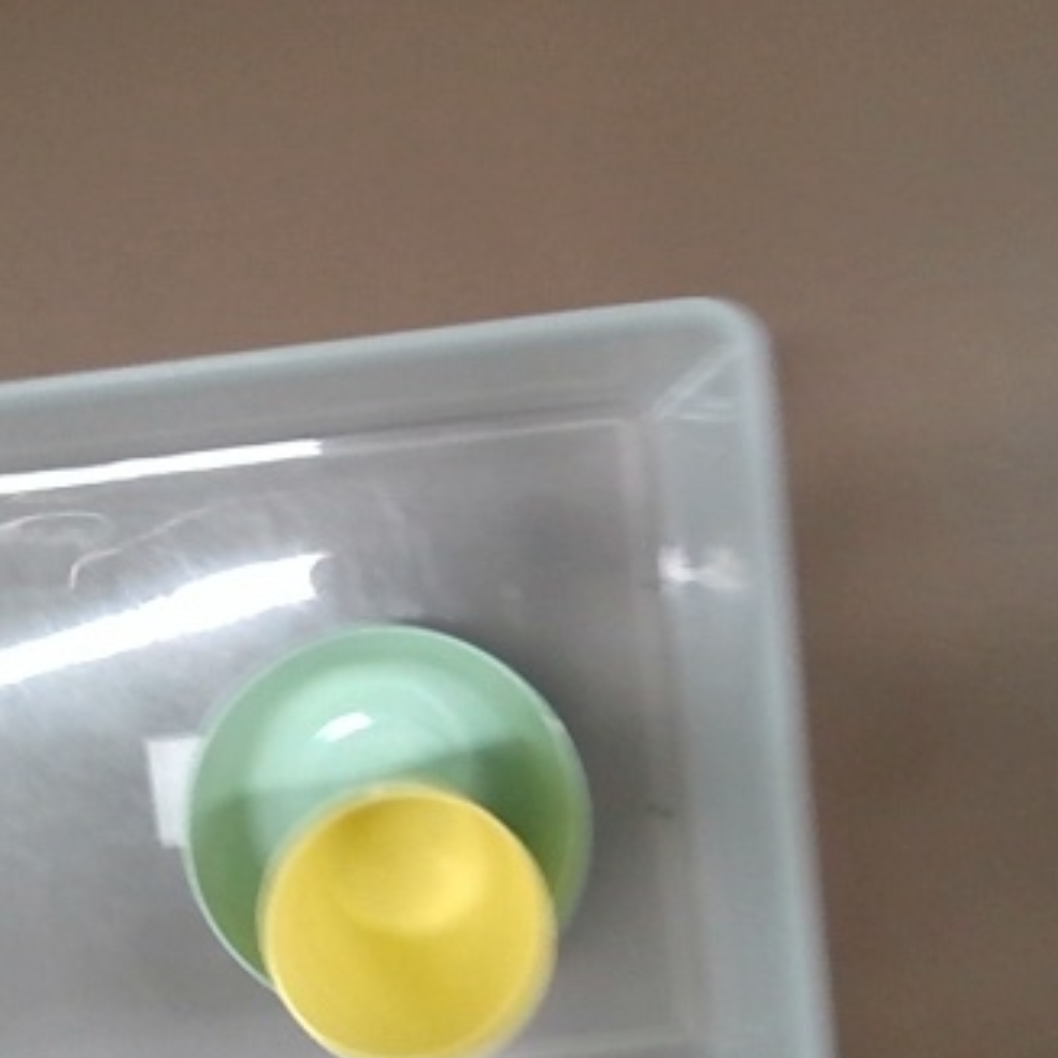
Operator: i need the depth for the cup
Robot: around 358 mm
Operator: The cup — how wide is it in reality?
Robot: around 79 mm
